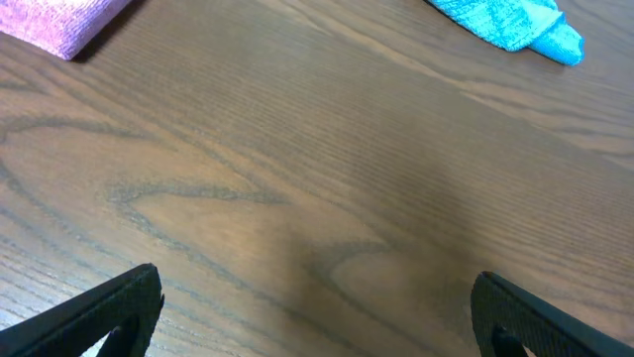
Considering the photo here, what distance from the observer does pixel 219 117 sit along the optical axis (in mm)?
249

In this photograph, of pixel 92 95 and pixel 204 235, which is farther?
pixel 92 95

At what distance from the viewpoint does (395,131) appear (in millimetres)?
278

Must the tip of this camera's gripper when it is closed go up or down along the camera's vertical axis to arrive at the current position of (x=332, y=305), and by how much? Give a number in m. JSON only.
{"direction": "down", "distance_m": 0.048}

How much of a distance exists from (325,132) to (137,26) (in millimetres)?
185

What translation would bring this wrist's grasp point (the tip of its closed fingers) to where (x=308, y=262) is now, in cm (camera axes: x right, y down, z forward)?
(-0.3, 2.2, 12.0)

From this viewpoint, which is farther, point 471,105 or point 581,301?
point 471,105

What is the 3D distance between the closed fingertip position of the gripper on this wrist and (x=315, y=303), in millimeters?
119

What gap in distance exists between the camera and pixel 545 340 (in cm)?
6.6

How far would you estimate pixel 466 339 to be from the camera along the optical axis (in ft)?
0.697

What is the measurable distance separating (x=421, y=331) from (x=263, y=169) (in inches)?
6.09

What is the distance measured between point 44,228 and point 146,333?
6.15 inches

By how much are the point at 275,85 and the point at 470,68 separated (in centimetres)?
20.8

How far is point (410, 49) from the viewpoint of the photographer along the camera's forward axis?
32.9 cm

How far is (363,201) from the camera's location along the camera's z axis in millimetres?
242

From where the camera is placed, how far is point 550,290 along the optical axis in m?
0.240

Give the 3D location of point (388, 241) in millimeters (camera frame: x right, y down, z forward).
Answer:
(54, 47, 233)

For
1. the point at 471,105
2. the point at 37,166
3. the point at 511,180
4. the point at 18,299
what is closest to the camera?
the point at 18,299

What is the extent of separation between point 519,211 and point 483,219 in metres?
0.037

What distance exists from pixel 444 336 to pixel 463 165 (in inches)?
5.50

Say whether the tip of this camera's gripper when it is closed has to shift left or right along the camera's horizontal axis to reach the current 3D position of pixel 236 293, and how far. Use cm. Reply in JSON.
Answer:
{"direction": "left", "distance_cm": 4.8}

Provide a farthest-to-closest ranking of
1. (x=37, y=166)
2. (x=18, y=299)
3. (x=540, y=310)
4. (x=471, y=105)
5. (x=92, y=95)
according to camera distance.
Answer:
(x=471, y=105) > (x=92, y=95) > (x=37, y=166) > (x=18, y=299) > (x=540, y=310)

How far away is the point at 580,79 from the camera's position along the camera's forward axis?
0.364 metres

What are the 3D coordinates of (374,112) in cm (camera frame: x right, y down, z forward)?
(5.4, -5.7, 28.3)

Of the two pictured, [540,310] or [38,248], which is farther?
[38,248]

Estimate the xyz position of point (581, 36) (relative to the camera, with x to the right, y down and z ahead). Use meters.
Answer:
(0.340, -0.179, 0.406)

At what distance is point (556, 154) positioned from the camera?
11.99 inches
